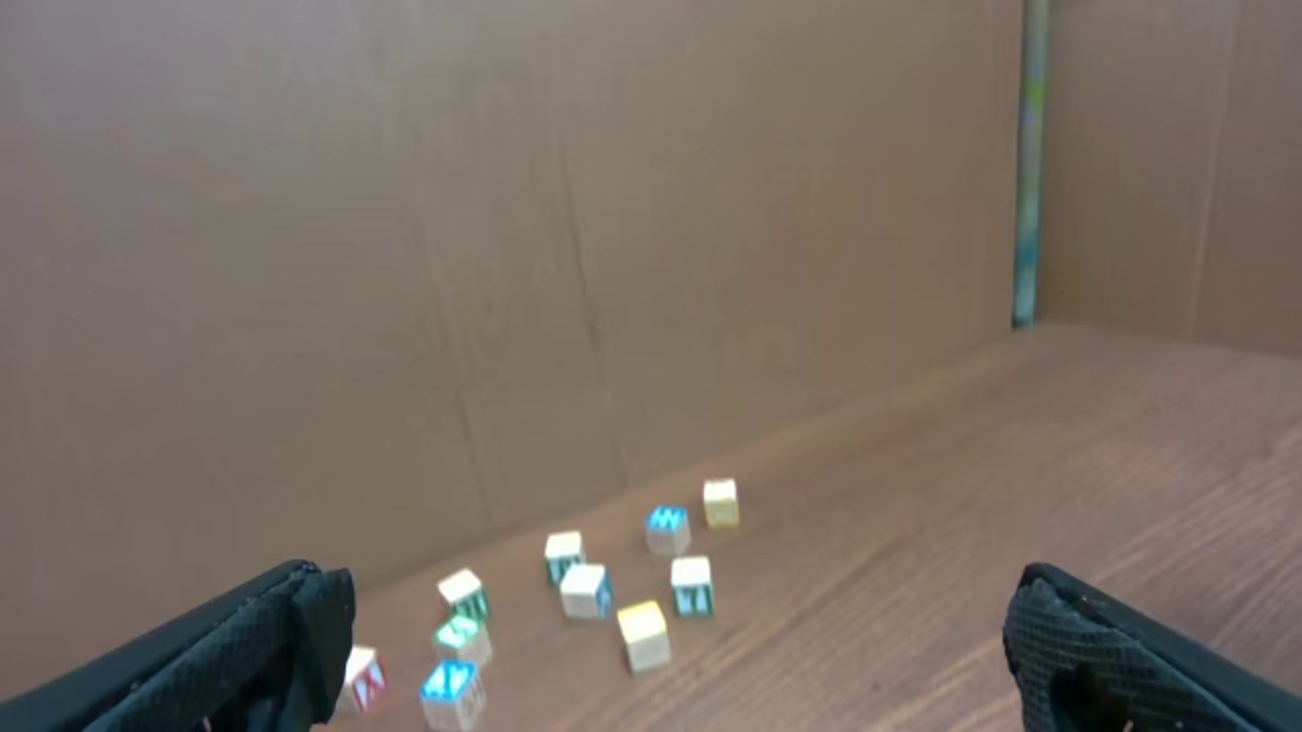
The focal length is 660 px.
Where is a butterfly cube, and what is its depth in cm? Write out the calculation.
Location: (454, 688)
Opposite edges: (420, 696), (485, 696)
Size in pixels = 485 - 420 = 65 px
Physical size: about 4.4 cm
Distance = focal length * physical size / size in pixels = 660 * 4.4 / 65 = 44.7 cm
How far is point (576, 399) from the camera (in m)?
0.676
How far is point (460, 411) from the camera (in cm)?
62.1
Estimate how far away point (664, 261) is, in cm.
68.7
